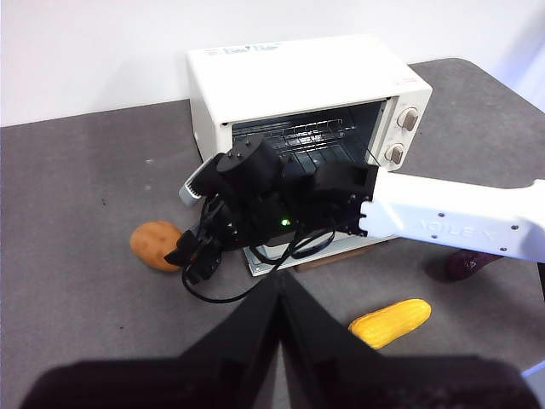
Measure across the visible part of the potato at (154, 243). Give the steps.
Actual size ≈ 7.0 cm
Endpoints: (153, 268), (156, 221)
Apparent size = √((156 - 153)² + (268 - 221)²) = 47 px
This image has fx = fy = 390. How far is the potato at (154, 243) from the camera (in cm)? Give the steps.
Distance = focal length · actual size / apparent size = 390 · 7.0 / 47 = 58.1 cm
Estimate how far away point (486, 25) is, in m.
1.110
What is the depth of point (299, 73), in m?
0.616
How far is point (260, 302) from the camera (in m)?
0.104
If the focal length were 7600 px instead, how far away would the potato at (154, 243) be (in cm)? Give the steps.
Distance = focal length · actual size / apparent size = 7600 · 7.0 / 47 = 1131.9 cm
